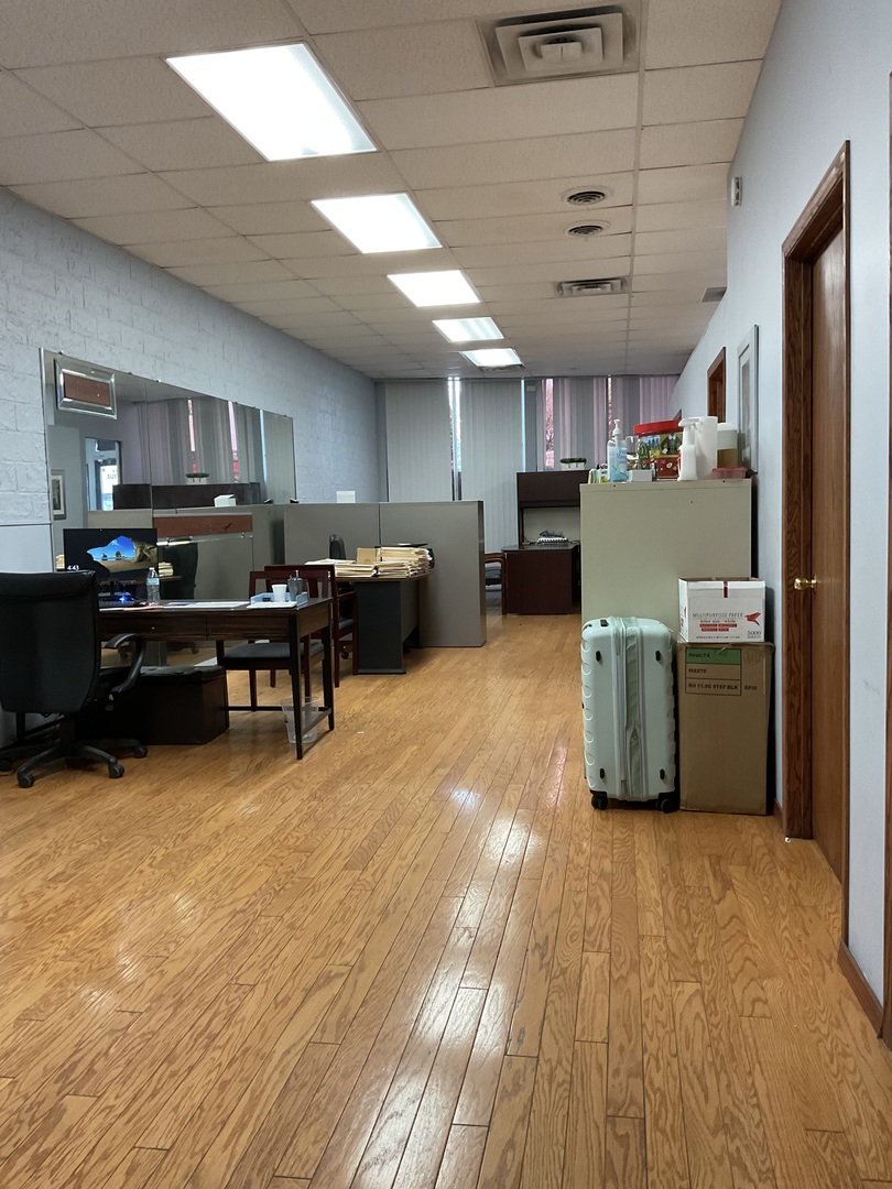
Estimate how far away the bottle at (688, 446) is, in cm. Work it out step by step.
Endpoints: (688, 419), (687, 481)
True span: about 27.0 cm
Span in the image = sqrt((688 - 687)^2 + (481 - 419)^2) = 62 px
Focal length: about 1000 px
Depth = focal length * true span / span in the image = 1000 * 27.0 / 62 = 435.5 cm
